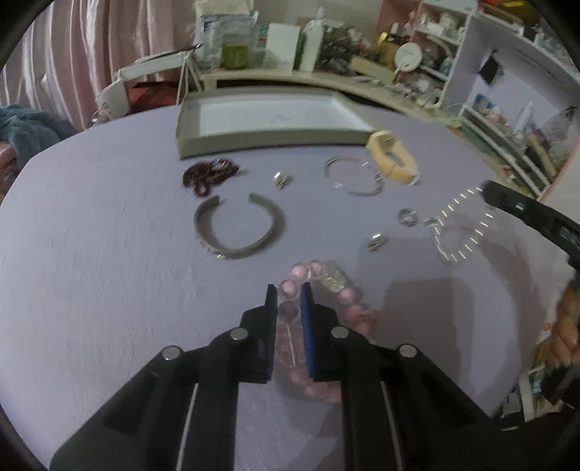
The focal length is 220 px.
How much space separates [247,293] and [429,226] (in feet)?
0.67

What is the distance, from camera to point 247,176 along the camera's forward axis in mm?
218

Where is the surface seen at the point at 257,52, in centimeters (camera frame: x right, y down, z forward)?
(-11.0, -63.5, 56.6)

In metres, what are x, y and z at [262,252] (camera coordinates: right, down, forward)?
(-0.020, 0.011, 0.167)

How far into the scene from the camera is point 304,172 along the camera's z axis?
23.5cm

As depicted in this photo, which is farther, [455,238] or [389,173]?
[389,173]

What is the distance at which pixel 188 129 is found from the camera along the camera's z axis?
0.868ft

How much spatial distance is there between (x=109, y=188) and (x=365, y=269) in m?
0.28

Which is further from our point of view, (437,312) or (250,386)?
(437,312)

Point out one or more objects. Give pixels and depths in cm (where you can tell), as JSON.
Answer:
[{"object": "ring", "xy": [407, 217]}, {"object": "pink bead bracelet", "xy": [327, 290]}, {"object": "grey open cuff", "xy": [237, 226], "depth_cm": 17.8}, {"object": "dark red bead strand", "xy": [210, 174]}]

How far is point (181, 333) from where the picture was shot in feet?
0.40

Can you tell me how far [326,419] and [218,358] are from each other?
0.307 feet

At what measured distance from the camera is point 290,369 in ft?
0.38

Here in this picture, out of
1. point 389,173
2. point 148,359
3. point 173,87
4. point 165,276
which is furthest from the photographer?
point 173,87

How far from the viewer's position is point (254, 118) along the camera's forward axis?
11.95 inches

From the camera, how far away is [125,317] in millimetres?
118

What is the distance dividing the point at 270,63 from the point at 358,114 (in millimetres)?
518

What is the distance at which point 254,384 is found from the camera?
0.360 ft
